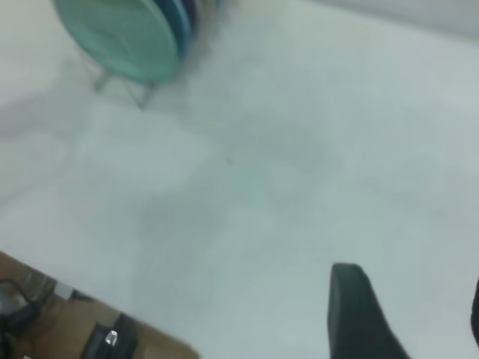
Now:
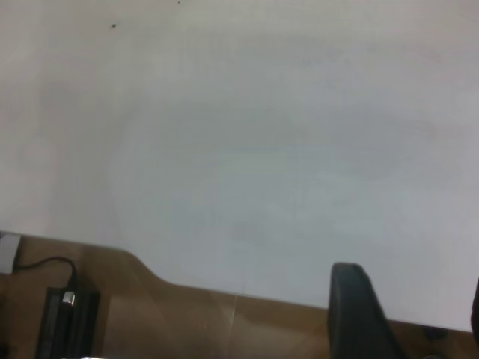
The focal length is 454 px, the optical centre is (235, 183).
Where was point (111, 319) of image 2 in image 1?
out of view
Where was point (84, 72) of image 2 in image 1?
[194, 190]
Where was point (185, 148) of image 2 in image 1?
[259, 276]
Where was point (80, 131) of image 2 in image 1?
[180, 238]
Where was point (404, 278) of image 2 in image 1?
out of view
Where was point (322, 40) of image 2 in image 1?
[393, 214]
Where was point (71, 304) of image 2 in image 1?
[111, 345]
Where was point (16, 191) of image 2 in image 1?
[119, 274]
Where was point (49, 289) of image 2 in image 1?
[97, 324]
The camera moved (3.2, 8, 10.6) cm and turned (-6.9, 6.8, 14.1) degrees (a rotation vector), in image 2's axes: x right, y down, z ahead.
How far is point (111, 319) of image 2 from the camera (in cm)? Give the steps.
Match in image 1: out of view, so can't triangulate
Depth by eye ≈ 131.9 cm
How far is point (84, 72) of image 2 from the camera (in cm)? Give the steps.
Match in image 1: (194, 190)
Lens distortion: small
With the camera's turn undone = (194, 190) rotated by (6.9, -6.8, -14.1) degrees = (135, 152)
Parallax in y = 152 - 72 = 80 px
Pixels from centre = 152 - 183 = -31 px
Depth = (focal length · move down - pixels from centre · move ahead) / parallax = (454 · 8 - (-31) · 10.6) / 80 = (3632 - (-328.6)) / 80 = 3960.6 / 80 = 49.5 cm
